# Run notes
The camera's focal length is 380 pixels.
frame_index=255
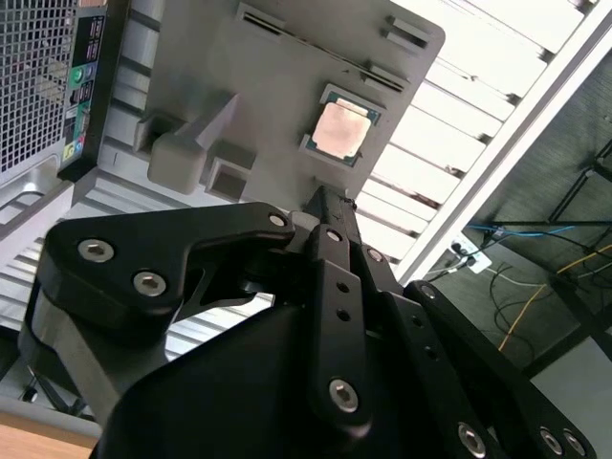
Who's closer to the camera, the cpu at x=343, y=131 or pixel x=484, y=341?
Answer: pixel x=484, y=341
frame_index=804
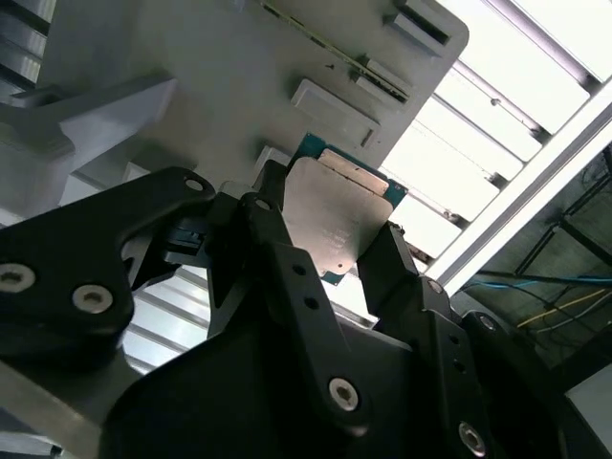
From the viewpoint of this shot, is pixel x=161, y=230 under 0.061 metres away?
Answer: nope
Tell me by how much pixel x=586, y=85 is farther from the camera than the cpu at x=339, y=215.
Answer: 0.095 metres
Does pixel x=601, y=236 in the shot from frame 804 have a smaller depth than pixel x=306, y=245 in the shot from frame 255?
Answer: nope
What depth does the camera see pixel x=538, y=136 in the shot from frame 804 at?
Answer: 0.257 metres
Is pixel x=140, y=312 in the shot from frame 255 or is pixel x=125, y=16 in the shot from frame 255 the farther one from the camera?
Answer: pixel x=125, y=16 in the shot from frame 255
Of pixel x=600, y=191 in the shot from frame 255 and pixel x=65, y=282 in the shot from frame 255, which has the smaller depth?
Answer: pixel x=65, y=282 in the shot from frame 255
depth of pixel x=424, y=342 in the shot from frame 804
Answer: 0.093 metres
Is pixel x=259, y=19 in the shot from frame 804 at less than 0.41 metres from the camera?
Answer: yep
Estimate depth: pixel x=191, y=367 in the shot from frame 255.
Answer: 0.065 metres
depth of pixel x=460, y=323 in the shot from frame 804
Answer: 0.113 metres
